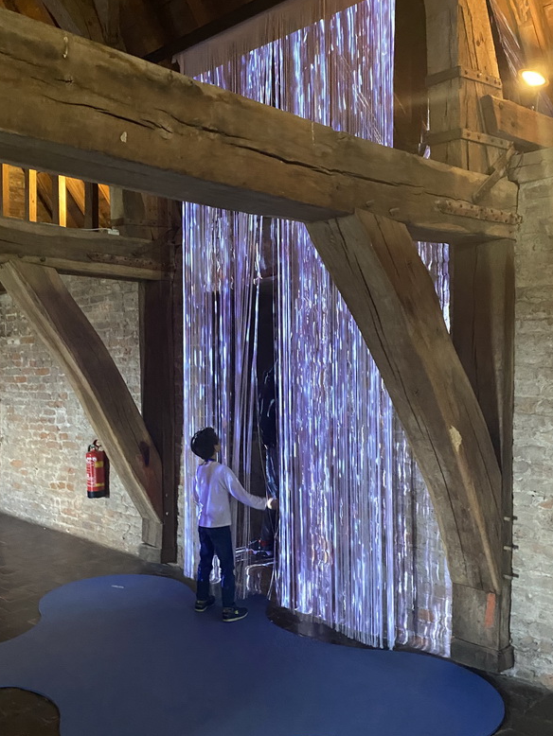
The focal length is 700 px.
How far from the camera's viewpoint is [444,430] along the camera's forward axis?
336 cm

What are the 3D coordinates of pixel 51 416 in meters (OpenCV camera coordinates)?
(-2.23, 0.48, 6.88)

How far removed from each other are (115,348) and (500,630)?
3.81 meters

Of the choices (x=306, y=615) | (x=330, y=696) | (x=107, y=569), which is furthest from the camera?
(x=107, y=569)

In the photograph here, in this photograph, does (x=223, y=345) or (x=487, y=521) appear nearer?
(x=487, y=521)

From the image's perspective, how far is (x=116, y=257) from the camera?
5169 millimetres

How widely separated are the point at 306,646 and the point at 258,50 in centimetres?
370

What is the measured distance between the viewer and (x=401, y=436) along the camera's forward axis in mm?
3997

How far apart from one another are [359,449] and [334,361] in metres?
0.53

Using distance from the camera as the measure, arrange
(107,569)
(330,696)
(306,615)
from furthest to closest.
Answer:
(107,569) > (306,615) > (330,696)

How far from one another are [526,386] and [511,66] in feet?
5.83

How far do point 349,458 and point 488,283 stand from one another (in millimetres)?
1233

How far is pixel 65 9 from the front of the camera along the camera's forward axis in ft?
16.1

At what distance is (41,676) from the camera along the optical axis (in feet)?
11.8

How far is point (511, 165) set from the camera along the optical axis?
3.63 metres

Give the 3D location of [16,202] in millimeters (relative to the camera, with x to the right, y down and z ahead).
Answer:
(-2775, -1761, 7467)

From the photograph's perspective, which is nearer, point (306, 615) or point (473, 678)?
point (473, 678)

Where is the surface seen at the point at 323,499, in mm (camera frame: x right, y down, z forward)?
(280, 788, 4214)

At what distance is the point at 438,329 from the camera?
3.24m

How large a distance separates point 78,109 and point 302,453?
279 cm

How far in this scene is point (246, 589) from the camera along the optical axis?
500cm

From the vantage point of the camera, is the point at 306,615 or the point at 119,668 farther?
the point at 306,615

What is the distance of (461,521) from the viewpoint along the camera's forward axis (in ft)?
11.7
